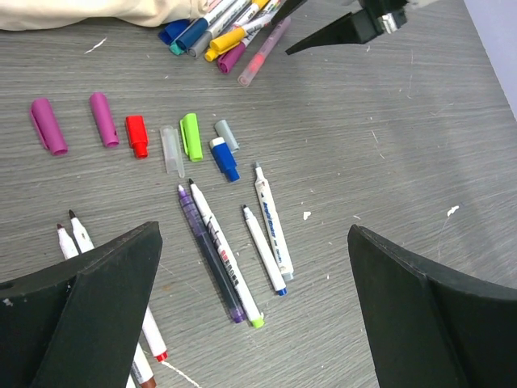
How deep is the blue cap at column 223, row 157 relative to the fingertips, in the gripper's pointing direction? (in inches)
4.7
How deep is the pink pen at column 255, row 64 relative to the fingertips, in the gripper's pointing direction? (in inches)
9.0
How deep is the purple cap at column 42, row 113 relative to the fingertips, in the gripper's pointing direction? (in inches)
4.2
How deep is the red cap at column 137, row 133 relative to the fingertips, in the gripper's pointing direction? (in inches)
4.5
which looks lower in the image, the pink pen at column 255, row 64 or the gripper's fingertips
the gripper's fingertips
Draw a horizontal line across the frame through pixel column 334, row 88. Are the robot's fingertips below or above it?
below
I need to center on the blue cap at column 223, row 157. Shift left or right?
left
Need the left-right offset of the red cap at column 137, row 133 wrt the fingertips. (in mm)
left: 94
